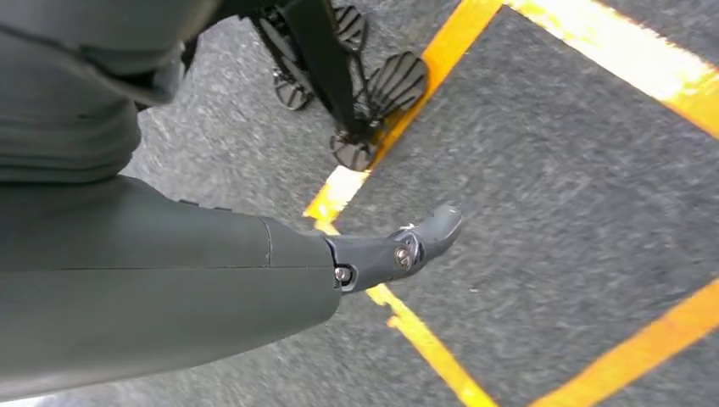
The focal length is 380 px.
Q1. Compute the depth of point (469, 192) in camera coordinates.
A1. Maybe 641 mm.

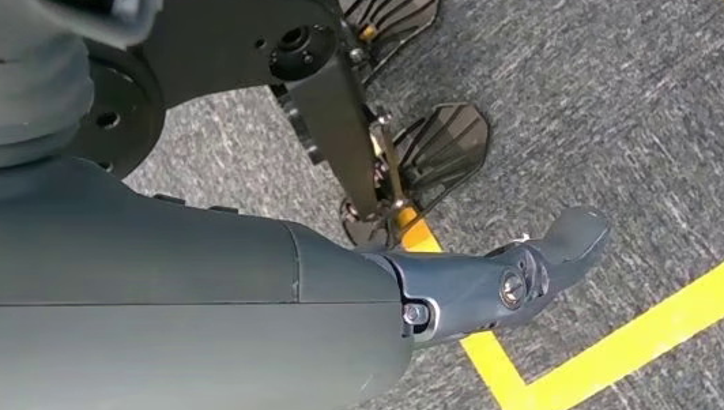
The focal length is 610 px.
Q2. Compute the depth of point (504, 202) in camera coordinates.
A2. Maybe 632 mm.

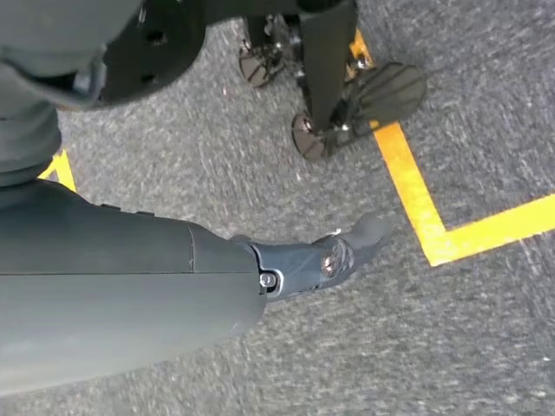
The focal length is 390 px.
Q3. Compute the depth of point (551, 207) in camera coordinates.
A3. Maybe 472 mm.

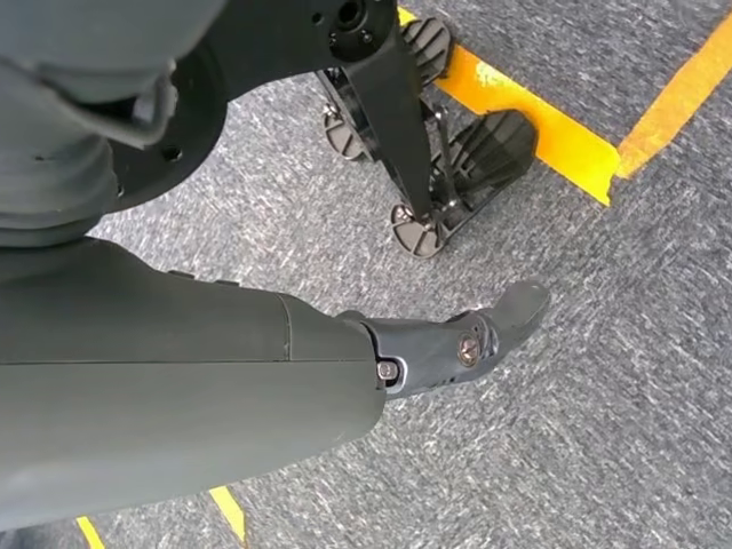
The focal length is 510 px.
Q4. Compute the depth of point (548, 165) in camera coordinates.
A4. Maybe 572 mm.

